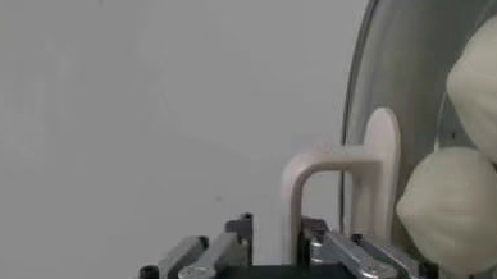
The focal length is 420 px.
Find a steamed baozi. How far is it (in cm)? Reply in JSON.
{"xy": [452, 209], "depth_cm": 24.3}
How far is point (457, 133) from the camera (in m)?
0.287
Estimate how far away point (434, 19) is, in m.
0.266
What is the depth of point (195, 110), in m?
0.488
